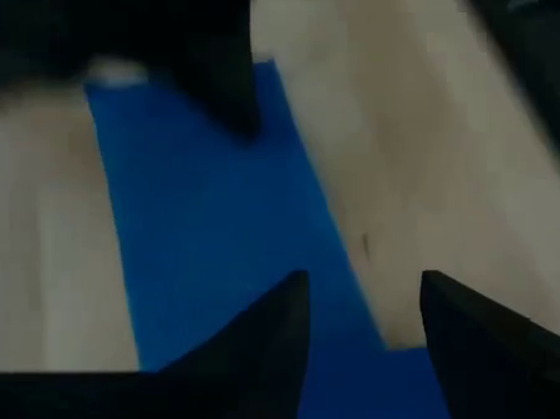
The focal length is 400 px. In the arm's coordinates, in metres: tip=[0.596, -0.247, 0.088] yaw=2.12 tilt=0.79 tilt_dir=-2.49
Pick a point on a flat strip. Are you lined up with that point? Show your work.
Flat strip: at (197, 204)
Spot straight below the gripper: (371, 331)
Offset right in the image ≈ -0.084 m
Offset up in the image ≈ 0.062 m
Image right, in the arm's axes = (cos(yaw), sin(yaw)) = (cos(2.12), sin(2.12)) = (-0.522, 0.853)
Image up, in the arm's axes = (-sin(yaw), cos(yaw)) = (-0.853, -0.522)
Move = offset right × image right + offset up × image up = -0.084 × (-0.522, 0.853) + 0.062 × (-0.853, -0.522) = (-0.009, -0.104) m
Target = tip + move = (0.596, -0.247) + (-0.009, -0.104) = (0.587, -0.351) m
Distance to move = √((-0.009)² + (-0.104)²) = 0.104 m
Lined up (within 0.02 m)? 0.104 ≥ 0.02, so no
